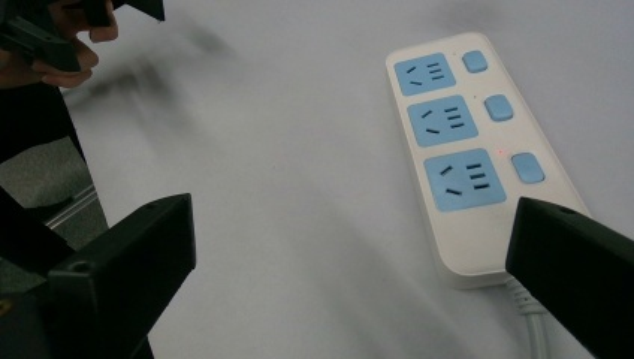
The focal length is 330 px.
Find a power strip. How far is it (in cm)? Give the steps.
Pixel: (485, 162)
Opposite edges: (414, 176), (547, 140)
Size in pixels = √((547 − 414)² + (176 − 140)²) = 138 px
True size ≈ 7.2 cm
Depth = focal length × true size ÷ size in pixels = 330 × 7.2 ÷ 138 = 17.2 cm
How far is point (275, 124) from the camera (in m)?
0.269
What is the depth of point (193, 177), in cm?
26.4
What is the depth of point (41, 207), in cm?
129.1
